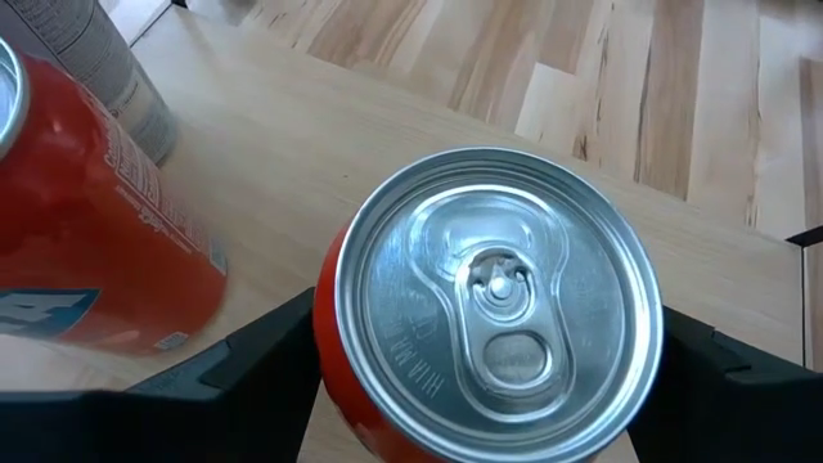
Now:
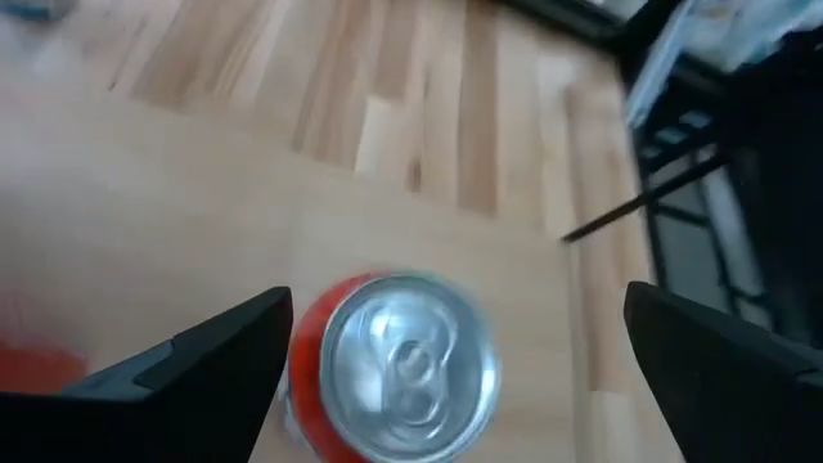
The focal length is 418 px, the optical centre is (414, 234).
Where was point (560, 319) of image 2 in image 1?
[784, 345]
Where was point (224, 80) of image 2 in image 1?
[387, 46]
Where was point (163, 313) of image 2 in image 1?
[300, 251]
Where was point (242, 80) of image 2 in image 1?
[404, 46]
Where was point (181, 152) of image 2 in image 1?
[337, 100]
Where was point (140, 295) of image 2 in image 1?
[282, 231]
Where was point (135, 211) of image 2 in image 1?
[289, 152]
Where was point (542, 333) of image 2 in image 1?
hidden
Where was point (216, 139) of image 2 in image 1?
[371, 90]
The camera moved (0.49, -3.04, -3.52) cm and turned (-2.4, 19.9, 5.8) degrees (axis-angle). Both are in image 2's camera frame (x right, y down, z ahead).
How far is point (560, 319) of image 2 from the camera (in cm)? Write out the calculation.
In image 1: (784, 345)
Lens distortion: small
With the camera's turn undone = (784, 345) rotated by (2.4, -19.9, -5.8) degrees = (584, 283)
Shift in y = 283 - 319 = -36 px
Pixels from centre = 283 - 234 = 49 px
Depth = (focal length * move down - pixels from centre * move ahead) / shift = (418 * (-3.04) - 49 * (-3.52)) / (-36) = (-1270.72 - (-172.48)) / (-36) = -1098.24 / (-36) = 30.5 cm
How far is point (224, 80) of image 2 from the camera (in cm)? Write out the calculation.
In image 1: (387, 46)
Lens distortion: small
With the camera's turn undone = (387, 46) rotated by (2.4, -19.9, -5.8) degrees = (206, 17)
Shift in y = 17 - 80 = -63 px
Pixels from centre = 17 - 234 = -217 px
Depth = (focal length * move down - pixels from centre * move ahead) / shift = (418 * (-3.04) - (-217) * (-3.52)) / (-63) = (-1270.72 - 763.84) / (-63) = -2034.56 / (-63) = 32.3 cm
